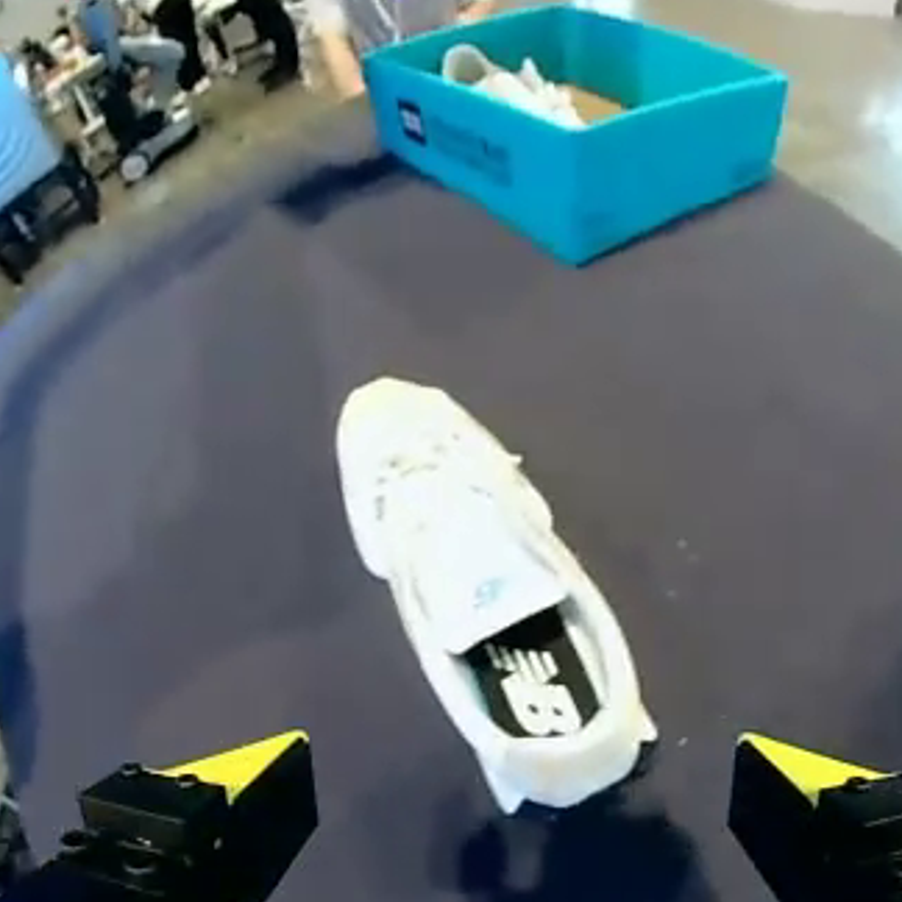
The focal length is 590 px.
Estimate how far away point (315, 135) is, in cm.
67.0
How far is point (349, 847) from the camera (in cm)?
29.3
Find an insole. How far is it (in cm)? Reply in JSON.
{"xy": [527, 669], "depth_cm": 29.5}
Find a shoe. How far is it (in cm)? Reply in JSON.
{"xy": [521, 586], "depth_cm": 26.5}
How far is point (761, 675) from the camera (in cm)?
32.3
